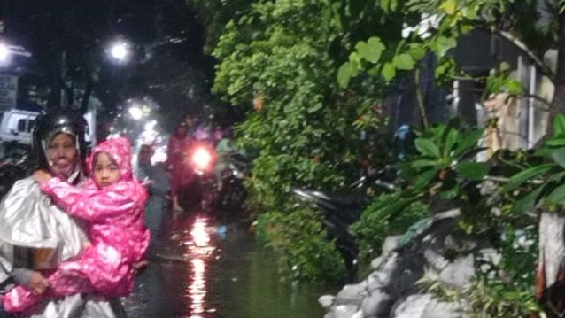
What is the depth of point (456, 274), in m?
13.664
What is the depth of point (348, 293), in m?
15.723
